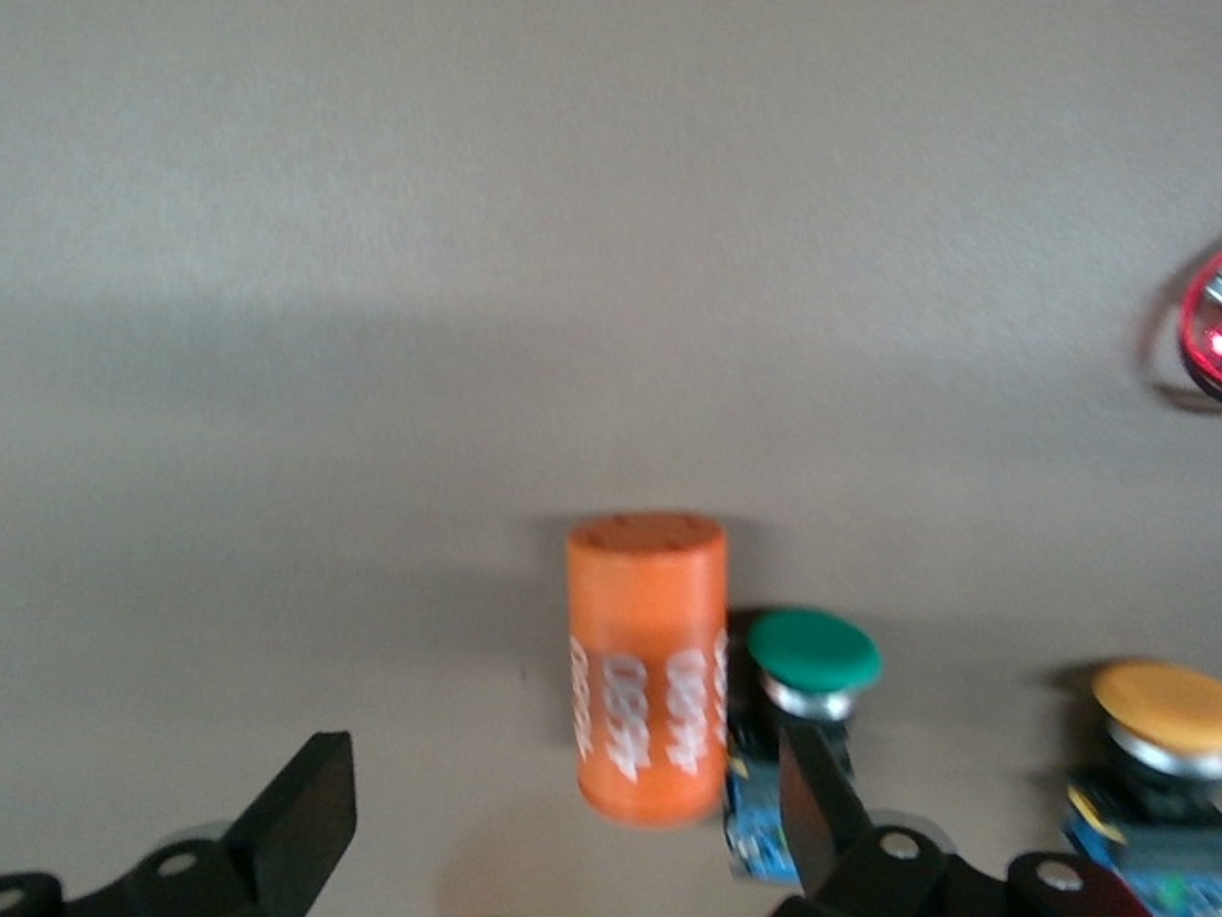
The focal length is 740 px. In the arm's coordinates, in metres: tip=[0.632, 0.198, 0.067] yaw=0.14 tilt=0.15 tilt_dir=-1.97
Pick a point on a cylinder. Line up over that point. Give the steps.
Cylinder: pixel (650, 669)
Going straight down, the gripper lands at: (589, 664)
Error right in the image ≈ 0.016 m
Error up in the image ≈ 0.001 m
Image right, in the arm's axes = (cos(yaw), sin(yaw)) = (cos(0.14), sin(0.14)) = (0.990, 0.140)
Image up, in the arm's axes = (-sin(yaw), cos(yaw)) = (-0.140, 0.990)
Move = error right × image right + error up × image up = 0.016 × (0.990, 0.140) + 0.001 × (-0.140, 0.990) = (0.016, 0.003) m
Goal = tip + move = (0.632, 0.198) + (0.016, 0.003) = (0.648, 0.201) m
Distance to move = √(0.016² + 0.003²) = 0.016 m
Lined up already (within 0.02 m)? 0.016 < 0.02, so yes
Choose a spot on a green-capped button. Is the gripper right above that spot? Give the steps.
Green-capped button: pixel (810, 654)
Going straight down, the gripper lands at: (589, 664)
Error right in the image ≈ 0.062 m
Error up in the image ≈ -0.004 m
Image right, in the arm's axes = (cos(yaw), sin(yaw)) = (cos(0.14), sin(0.14)) = (0.990, 0.140)
Image up, in the arm's axes = (-sin(yaw), cos(yaw)) = (-0.140, 0.990)
Move = error right × image right + error up × image up = 0.062 × (0.990, 0.140) + (-0.004) × (-0.140, 0.990) = (0.062, 0.005) m
Goal = tip + move = (0.632, 0.198) + (0.062, 0.005) = (0.694, 0.203) m
Distance to move = √(0.062² + 0.005²) = 0.062 m
Lined up (within 0.02 m)? 0.062 ≥ 0.02, so no
